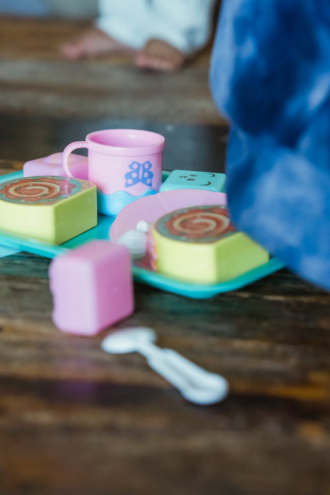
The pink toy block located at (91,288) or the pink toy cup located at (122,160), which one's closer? the pink toy block
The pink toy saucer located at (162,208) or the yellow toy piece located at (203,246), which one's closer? the yellow toy piece
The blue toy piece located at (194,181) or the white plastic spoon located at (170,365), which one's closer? the white plastic spoon
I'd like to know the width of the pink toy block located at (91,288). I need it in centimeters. ~5.4 centimeters
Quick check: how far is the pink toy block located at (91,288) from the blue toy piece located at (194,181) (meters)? ~0.211 meters
